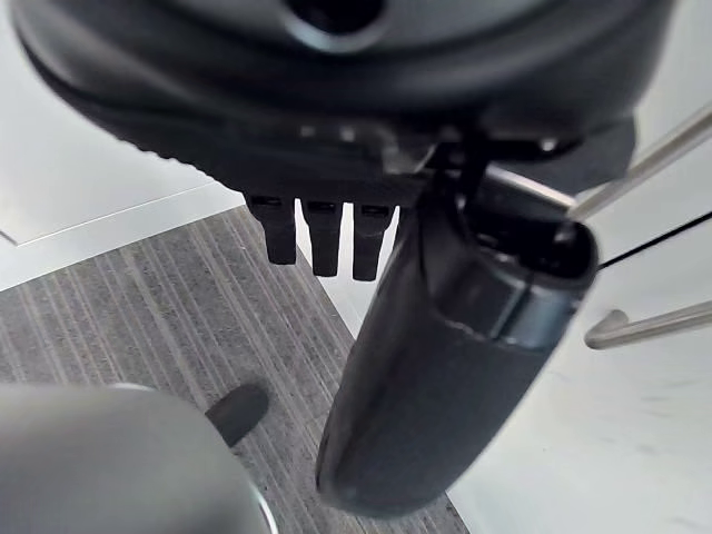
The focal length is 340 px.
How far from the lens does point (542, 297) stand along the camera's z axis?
0.154 feet

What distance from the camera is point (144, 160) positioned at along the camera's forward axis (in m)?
0.507

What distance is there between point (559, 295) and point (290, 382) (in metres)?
0.626

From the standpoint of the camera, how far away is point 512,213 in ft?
0.172

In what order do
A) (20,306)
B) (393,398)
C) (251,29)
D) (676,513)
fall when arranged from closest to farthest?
(251,29), (393,398), (676,513), (20,306)

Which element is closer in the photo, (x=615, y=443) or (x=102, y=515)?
(x=102, y=515)

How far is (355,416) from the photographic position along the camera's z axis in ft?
0.227

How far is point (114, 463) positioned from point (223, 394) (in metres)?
0.511

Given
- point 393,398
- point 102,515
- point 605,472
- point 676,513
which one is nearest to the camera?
point 393,398

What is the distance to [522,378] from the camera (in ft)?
0.187

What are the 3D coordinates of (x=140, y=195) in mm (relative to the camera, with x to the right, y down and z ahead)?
(-383, -143, 558)

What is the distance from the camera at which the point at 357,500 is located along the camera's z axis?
0.080 metres

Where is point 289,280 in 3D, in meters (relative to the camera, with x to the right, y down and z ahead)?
(-0.168, -0.001, 0.692)

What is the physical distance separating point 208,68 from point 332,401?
0.634 meters

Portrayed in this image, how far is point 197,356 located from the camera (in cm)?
59.5

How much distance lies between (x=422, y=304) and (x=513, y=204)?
0.021 metres

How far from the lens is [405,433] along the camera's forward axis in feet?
0.211

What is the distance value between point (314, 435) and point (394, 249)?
60.6 cm

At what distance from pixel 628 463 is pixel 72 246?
77.3 centimetres

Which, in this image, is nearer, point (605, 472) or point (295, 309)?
point (605, 472)

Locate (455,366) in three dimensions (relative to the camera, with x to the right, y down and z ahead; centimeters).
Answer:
(1.4, 1.4, 5.4)

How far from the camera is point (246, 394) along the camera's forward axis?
0.585 meters

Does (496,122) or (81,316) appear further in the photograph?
(81,316)
